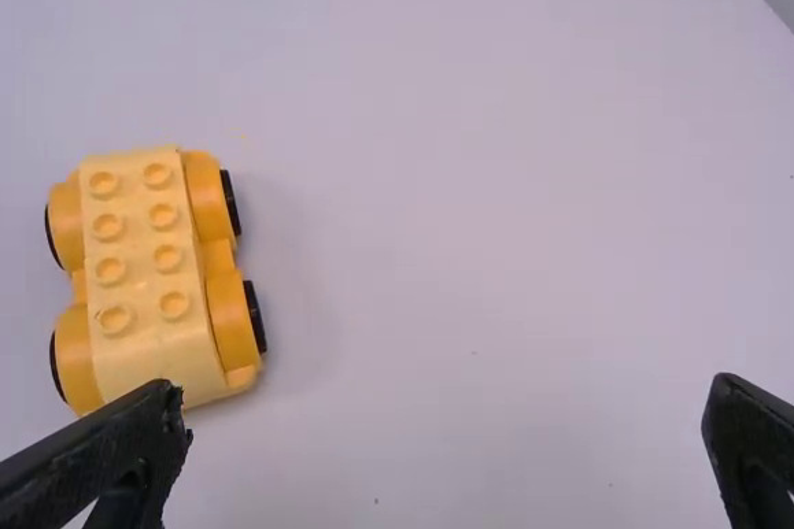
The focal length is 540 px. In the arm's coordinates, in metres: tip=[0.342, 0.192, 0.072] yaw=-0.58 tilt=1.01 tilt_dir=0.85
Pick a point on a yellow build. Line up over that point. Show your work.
Yellow build: at (141, 224)
Going straight down, the gripper lands at: (379, 469)
Offset right in the picture ~ -0.084 m
Offset up in the picture ~ 0.066 m
Picture right, in the arm's axes = (cos(yaw), sin(yaw)) = (cos(-0.58), sin(-0.58)) = (0.836, -0.548)
Picture up, in the arm's axes = (-sin(yaw), cos(yaw)) = (0.548, 0.836)
Move = offset right * picture right + offset up * picture up = -0.084 * (0.836, -0.548) + 0.066 * (0.548, 0.836) = (-0.034, 0.101) m
Goal = tip + move = (0.342, 0.192) + (-0.034, 0.101) = (0.308, 0.293) m
Length of the move = sqrt((-0.034)**2 + 0.101**2) = 0.107 m
Lined up already (within 0.02 m)? 0.107 >= 0.02, so no
